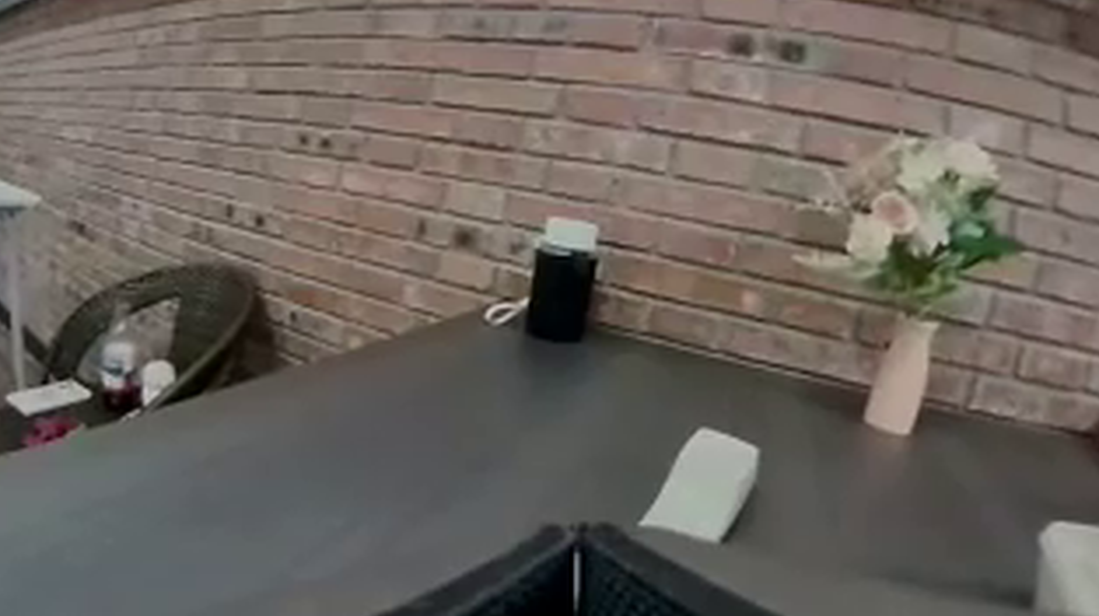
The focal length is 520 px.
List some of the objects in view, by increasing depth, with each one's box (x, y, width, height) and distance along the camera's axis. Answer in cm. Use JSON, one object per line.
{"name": "white plastic object", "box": [640, 427, 120, 115], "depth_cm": 31.3}
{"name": "flower bouquet", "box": [802, 136, 220, 298], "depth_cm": 43.9}
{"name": "pink flower vase", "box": [864, 315, 70, 123], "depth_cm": 52.1}
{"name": "black cylindrical container", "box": [525, 245, 73, 98], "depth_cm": 66.0}

